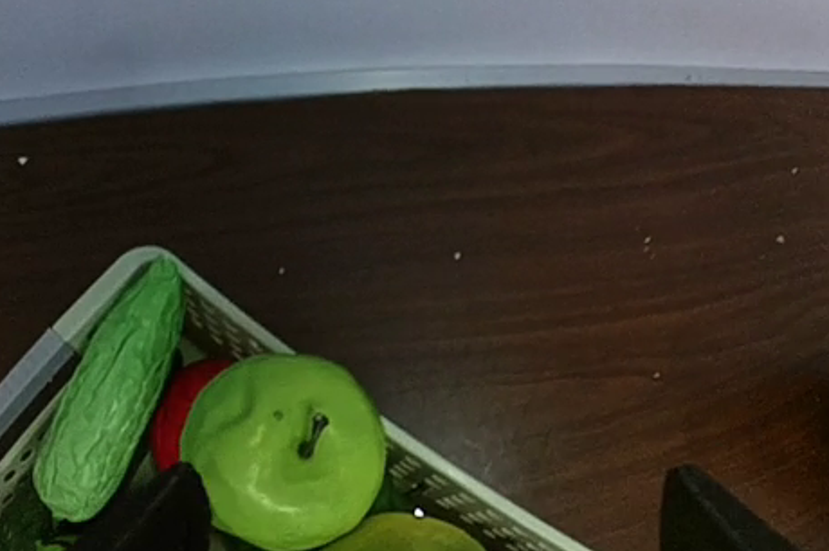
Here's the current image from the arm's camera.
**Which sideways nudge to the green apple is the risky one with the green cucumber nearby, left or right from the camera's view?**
left

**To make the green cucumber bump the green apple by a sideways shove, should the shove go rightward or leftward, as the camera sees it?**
rightward

